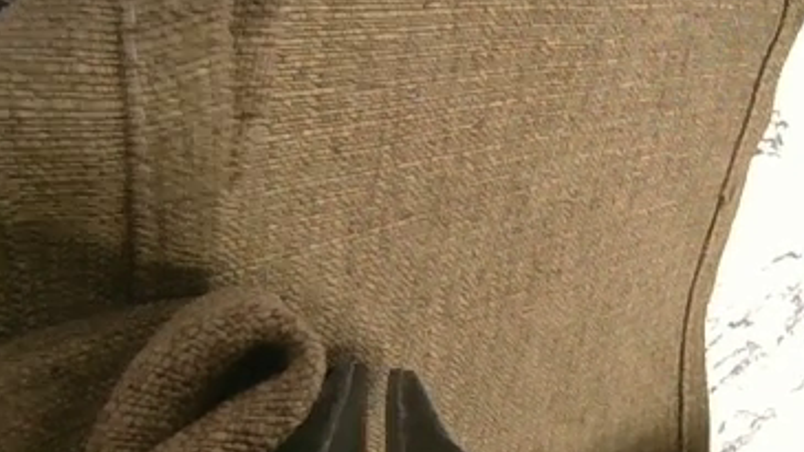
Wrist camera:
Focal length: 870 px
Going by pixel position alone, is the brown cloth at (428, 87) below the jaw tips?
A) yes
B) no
B)
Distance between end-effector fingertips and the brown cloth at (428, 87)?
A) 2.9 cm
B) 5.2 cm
B)
